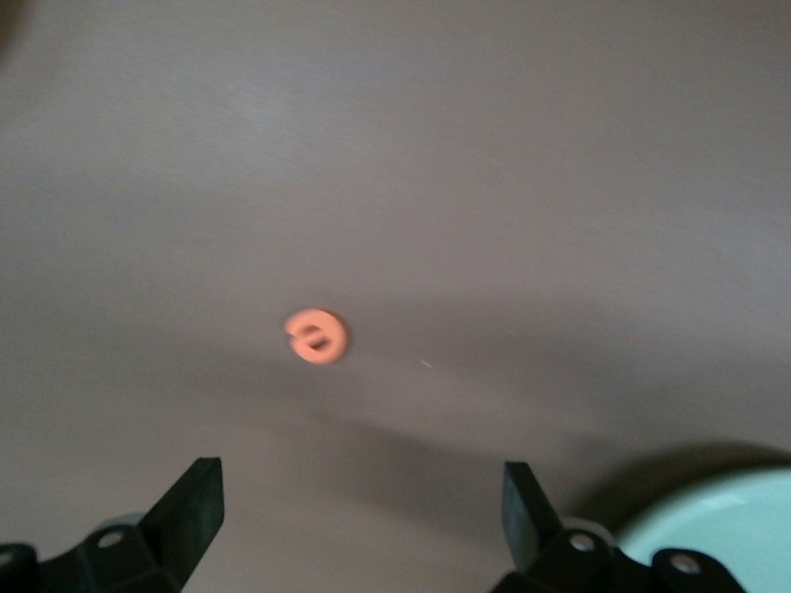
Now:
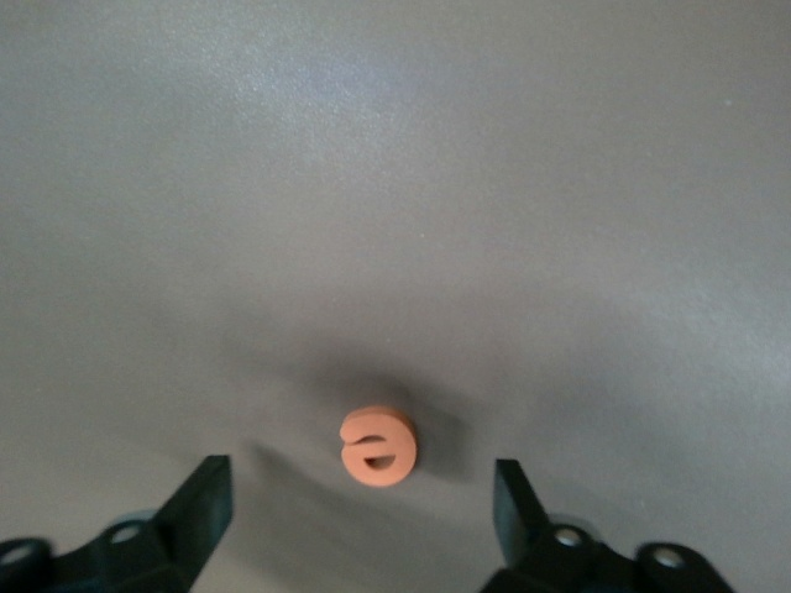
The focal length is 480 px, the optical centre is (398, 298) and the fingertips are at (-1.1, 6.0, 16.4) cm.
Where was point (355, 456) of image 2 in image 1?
[302, 346]
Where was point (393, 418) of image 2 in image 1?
[327, 314]
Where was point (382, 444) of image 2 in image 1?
[320, 333]
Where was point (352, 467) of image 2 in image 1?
[300, 351]
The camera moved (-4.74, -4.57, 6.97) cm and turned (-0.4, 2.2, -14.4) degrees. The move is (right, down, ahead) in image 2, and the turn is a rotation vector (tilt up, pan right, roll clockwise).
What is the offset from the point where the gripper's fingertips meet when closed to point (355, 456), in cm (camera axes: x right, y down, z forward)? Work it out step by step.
Match in image 1: (302, 346)
Lens distortion: small
Without the rotation = (302, 346) rotated by (0.4, -2.2, 14.4) degrees = (274, 315)
Shift in y = 315 − 456 = -141 px
Pixels from centre = 315 − 298 = 17 px
Depth = (focal length × move down − pixels from centre × move ahead) / shift = (480 × (-4.57) − 17 × 6.97) / (-141) = (-2193.6 − 118.49) / (-141) = -2312.09 / (-141) = 16.4 cm
Right of the camera = (x − centre x) × depth / focal length = (355 − 398) × 16.4 / 480 = -1.5 cm
Down from the camera = (y − centre y) × depth / focal length = (456 − 298) × 16.4 / 480 = 5.4 cm
From the fingertips = (right, down, depth) − fingertips = (-1.5, 5.4, 16.4) − (-1.1, 6.0, 16.4) = (-0.4, -0.6, 0.0) cm
Between the fingers? yes
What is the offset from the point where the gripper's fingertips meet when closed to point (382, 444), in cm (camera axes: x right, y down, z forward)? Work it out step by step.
Match in image 1: (320, 333)
Lens distortion: small
Without the rotation = (320, 333) rotated by (0.4, -2.2, 14.4) degrees = (295, 307)
Shift in y = 307 − 444 = -137 px
Pixels from centre = 307 − 298 = 9 px
Depth = (focal length × move down − pixels from centre × move ahead) / shift = (480 × (-4.57) − 9 × 6.97) / (-137) = (-2193.6 − 62.73) / (-137) = -2256.33 / (-137) = 16.5 cm
Right of the camera = (x − centre x) × depth / focal length = (382 − 398) × 16.5 / 480 = -0.6 cm
Down from the camera = (y − centre y) × depth / focal length = (444 − 298) × 16.5 / 480 = 5.0 cm
From the fingertips = (right, down, depth) − fingertips = (-0.6, 5.0, 16.5) − (-1.1, 6.0, 16.4) = (0.5, -1.0, 0.1) cm
Between the fingers? yes
